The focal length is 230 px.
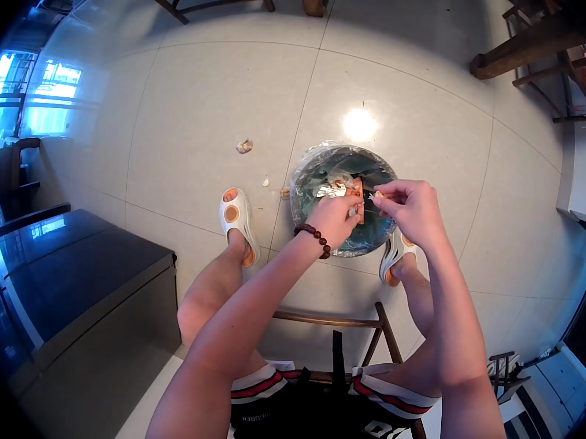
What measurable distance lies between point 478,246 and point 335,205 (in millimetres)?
807

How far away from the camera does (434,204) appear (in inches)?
10.85

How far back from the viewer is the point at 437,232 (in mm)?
261

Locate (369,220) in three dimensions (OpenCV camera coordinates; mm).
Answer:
(223, 3, 636)

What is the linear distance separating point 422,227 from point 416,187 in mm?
58

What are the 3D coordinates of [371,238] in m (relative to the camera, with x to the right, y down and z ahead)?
(0.199, 0.049, 0.552)

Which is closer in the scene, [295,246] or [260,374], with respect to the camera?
[295,246]

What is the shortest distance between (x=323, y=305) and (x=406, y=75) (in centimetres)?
97.5

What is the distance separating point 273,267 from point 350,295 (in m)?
0.661

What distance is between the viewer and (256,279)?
0.977 ft

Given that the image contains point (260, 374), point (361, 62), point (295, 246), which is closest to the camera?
point (295, 246)

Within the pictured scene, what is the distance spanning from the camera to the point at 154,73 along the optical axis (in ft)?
2.396

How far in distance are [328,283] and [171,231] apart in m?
0.704

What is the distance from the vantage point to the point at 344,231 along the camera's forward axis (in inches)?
13.86

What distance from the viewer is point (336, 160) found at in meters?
0.508

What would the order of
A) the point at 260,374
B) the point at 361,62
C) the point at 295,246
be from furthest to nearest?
the point at 361,62 → the point at 260,374 → the point at 295,246

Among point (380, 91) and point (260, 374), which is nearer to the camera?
point (260, 374)

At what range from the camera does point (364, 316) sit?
2.902ft

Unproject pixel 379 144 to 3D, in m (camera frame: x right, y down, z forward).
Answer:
(0.302, -0.264, 0.718)

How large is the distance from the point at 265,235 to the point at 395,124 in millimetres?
629

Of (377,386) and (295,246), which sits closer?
(295,246)

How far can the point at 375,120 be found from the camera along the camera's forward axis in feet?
2.304

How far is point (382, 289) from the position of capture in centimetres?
82.5
